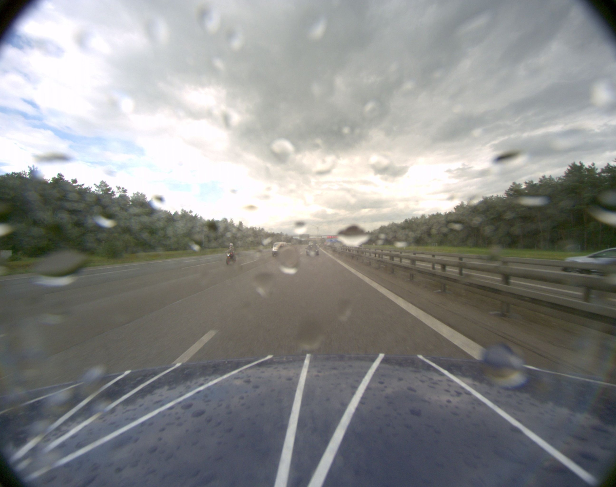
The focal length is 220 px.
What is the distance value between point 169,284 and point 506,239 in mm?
82146

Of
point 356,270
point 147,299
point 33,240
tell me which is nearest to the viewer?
point 147,299

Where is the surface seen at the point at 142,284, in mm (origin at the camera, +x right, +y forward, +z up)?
(-7417, 9649, -1741)

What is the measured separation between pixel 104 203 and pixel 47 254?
987 inches

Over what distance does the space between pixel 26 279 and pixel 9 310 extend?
33.5ft

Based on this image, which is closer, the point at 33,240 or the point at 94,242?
the point at 33,240

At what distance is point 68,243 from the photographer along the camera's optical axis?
29174mm

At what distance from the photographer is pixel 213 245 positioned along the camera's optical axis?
202 ft

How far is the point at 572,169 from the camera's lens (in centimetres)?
3810

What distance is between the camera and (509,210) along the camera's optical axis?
49.8 metres

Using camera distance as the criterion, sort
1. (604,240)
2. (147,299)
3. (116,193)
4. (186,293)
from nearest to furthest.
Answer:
(147,299) → (186,293) → (604,240) → (116,193)

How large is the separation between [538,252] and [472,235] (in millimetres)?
38232

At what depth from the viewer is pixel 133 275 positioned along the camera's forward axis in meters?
13.2

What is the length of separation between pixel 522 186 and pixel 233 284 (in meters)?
69.0

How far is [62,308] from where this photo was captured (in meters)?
6.29

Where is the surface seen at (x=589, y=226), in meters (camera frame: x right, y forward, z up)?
(45.40, 35.09, 3.12)

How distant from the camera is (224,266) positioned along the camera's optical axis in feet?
54.8

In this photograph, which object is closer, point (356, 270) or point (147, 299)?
point (147, 299)

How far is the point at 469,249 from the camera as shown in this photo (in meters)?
50.2

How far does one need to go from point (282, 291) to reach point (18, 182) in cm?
4631

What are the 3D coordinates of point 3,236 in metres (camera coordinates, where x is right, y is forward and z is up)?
(-32.32, 22.84, 1.01)

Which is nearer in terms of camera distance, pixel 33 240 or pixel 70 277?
pixel 70 277

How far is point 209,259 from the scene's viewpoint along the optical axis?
2607 centimetres
